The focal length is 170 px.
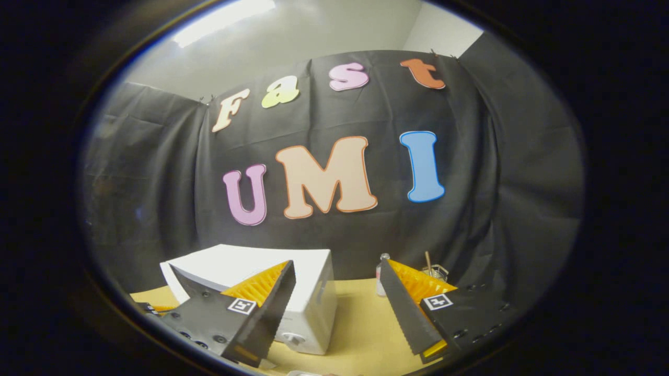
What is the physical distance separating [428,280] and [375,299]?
0.495 meters

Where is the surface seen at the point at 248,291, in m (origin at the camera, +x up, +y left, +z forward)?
(-0.077, 0.060, 0.082)

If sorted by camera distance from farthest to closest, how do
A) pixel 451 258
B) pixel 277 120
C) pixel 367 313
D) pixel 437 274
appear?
pixel 277 120 → pixel 451 258 → pixel 437 274 → pixel 367 313

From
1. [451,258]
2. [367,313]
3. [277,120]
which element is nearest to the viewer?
[367,313]

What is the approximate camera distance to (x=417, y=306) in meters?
0.063

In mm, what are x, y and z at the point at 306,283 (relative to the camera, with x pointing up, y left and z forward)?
(-183, 52, 250)

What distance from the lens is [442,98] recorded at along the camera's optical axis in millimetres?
502

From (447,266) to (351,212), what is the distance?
52.1cm

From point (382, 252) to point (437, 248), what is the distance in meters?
0.233

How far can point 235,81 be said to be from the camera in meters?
0.774

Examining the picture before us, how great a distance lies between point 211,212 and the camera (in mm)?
735

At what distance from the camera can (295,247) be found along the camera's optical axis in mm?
634

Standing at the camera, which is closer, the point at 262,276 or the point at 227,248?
the point at 262,276

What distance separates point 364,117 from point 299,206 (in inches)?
18.23

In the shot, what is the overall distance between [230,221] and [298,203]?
0.409 metres

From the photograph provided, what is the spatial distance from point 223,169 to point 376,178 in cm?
74.3

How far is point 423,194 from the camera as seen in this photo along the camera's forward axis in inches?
21.42

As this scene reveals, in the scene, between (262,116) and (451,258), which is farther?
(262,116)

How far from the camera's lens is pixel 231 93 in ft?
2.511

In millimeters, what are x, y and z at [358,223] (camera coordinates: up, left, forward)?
(-126, -82, 587)

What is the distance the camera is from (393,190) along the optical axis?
0.564 metres

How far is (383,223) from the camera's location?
22.59 inches

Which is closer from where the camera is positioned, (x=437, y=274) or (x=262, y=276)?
(x=262, y=276)
